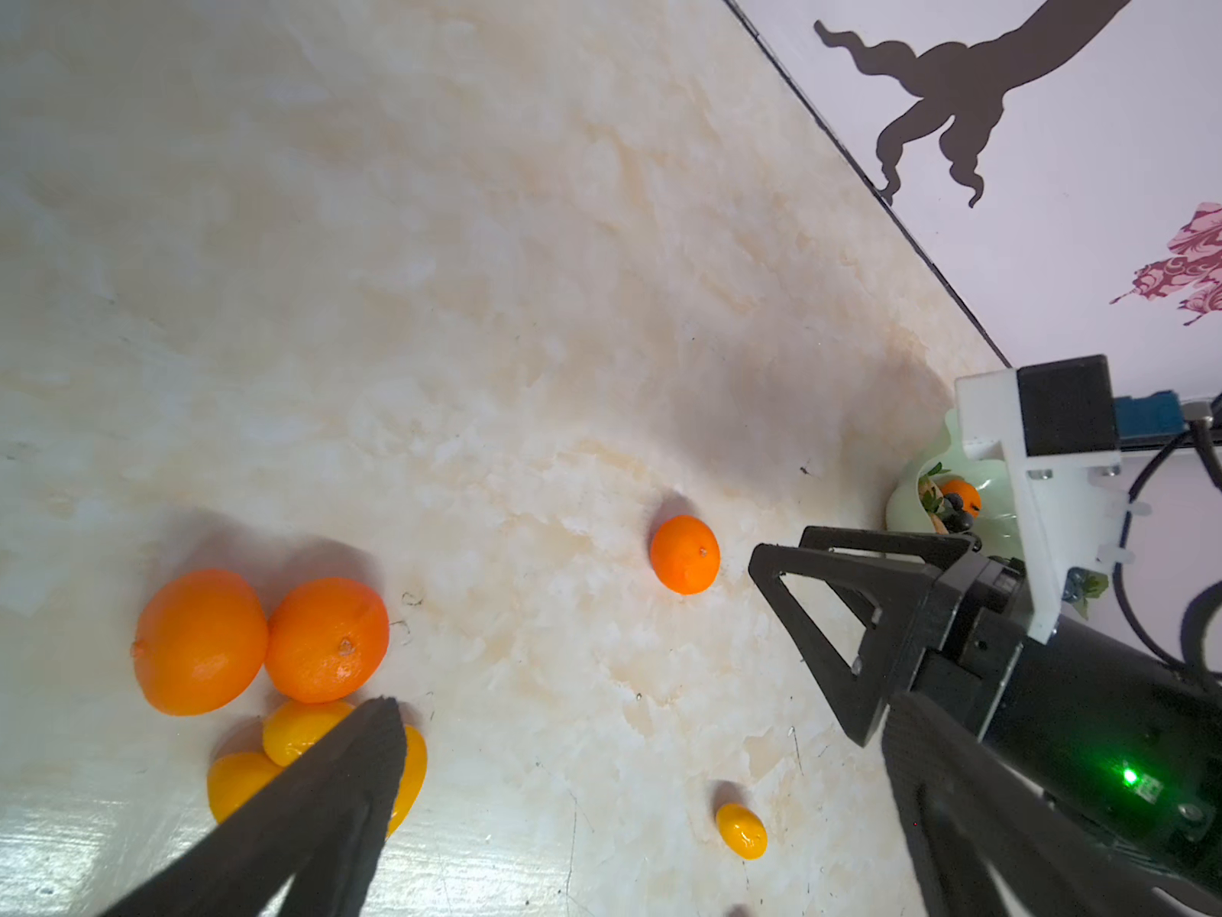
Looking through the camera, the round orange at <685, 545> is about 0.30 metres away.
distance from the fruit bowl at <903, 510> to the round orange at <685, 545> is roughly 0.23 metres
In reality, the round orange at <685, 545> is 0.04 metres wide.
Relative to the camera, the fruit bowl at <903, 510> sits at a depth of 0.42 metres.
